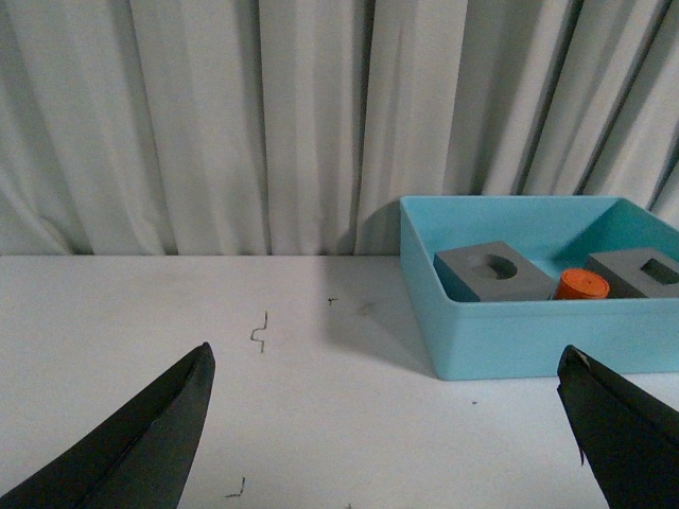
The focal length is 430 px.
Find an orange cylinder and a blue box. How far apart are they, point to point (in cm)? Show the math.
Orange cylinder: at (578, 283), depth ≈ 42.6 cm
Blue box: at (477, 339), depth ≈ 38.4 cm
Offset in the image plane ≈ 12.6 cm
Depth offset = 42.6 - 38.4 = 4.2 cm
Distance = √(offset in the image plane² + depth offset²) = √(12.6² + 4.2²) = 13.3 cm
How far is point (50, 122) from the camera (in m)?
0.482
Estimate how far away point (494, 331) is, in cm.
37.8
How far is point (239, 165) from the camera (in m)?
0.533
